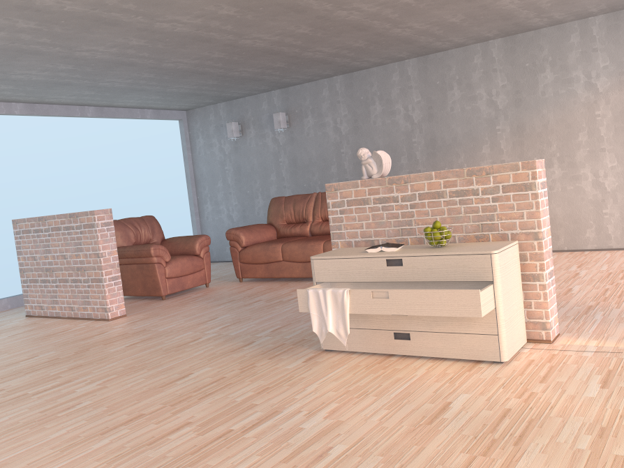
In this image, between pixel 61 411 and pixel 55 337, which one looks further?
pixel 55 337

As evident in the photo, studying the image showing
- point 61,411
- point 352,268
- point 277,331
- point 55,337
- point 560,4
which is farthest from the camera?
point 560,4

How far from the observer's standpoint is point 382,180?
13.3 feet

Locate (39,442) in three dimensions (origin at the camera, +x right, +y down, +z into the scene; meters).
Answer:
(-1.29, 0.98, 2.89)

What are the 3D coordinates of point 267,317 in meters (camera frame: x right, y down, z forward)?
(-0.37, 0.70, 5.18)

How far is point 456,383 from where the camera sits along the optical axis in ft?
10.2

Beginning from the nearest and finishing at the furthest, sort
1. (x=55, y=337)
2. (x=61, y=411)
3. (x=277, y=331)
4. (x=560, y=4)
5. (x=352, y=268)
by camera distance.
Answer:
(x=61, y=411)
(x=352, y=268)
(x=277, y=331)
(x=55, y=337)
(x=560, y=4)

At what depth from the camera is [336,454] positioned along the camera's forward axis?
2435 mm

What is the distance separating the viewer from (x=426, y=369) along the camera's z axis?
3.37m

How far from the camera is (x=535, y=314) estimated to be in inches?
143

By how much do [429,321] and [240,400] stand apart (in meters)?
1.14

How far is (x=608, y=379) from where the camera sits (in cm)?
294

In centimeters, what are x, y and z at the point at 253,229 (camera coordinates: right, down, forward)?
(-71, -6, 755)

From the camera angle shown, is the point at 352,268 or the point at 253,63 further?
the point at 253,63

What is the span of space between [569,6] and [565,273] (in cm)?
255

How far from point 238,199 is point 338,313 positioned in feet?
20.2

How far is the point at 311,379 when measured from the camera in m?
3.40

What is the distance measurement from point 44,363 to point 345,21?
3765 millimetres

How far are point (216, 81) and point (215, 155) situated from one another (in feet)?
7.08

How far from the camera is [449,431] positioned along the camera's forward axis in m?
2.54

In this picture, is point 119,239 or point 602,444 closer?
point 602,444

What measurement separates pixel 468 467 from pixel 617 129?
5.42m

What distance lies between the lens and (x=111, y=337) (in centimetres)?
506
